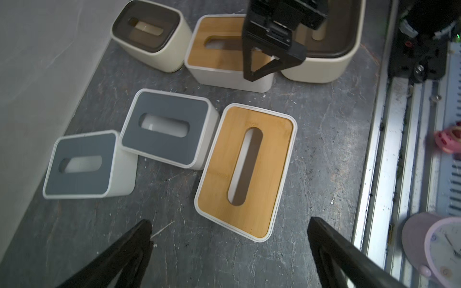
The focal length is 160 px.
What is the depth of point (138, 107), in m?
0.332
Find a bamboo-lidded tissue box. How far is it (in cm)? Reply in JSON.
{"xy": [240, 186], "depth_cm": 24.2}
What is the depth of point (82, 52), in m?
0.475
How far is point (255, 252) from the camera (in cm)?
26.8
